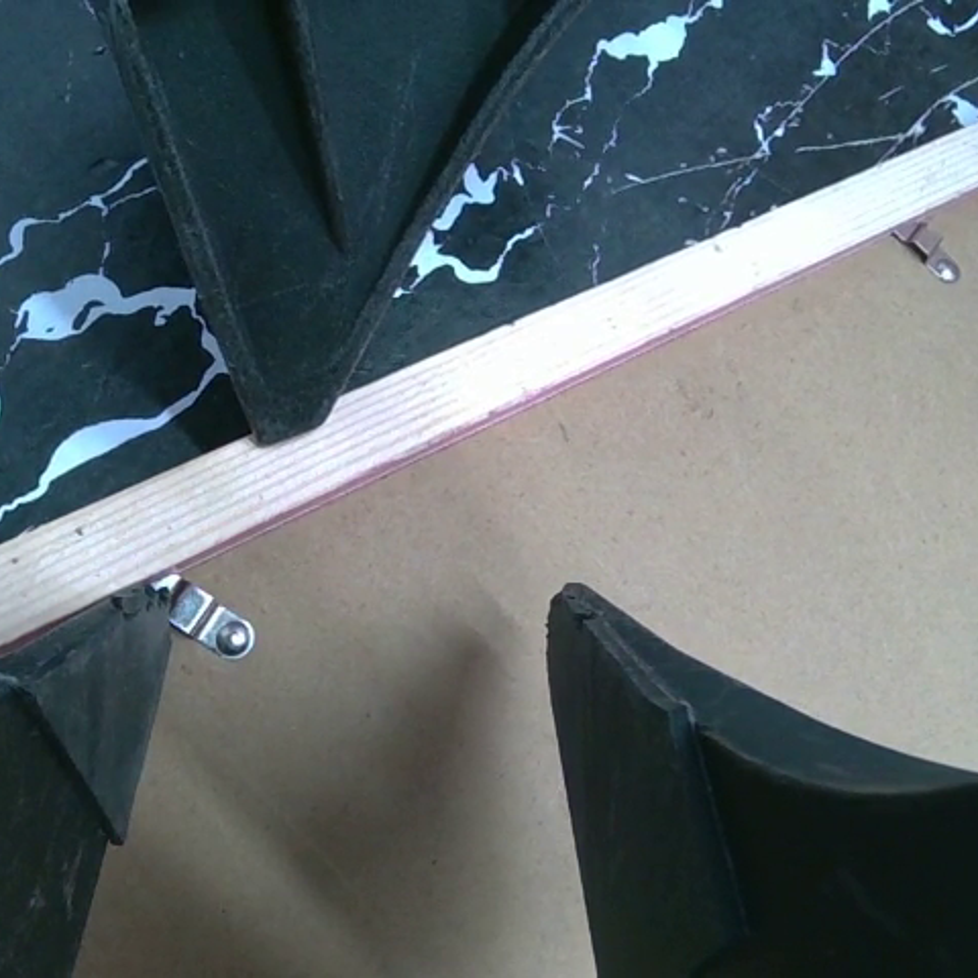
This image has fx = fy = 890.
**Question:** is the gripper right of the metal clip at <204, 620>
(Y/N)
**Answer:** Y

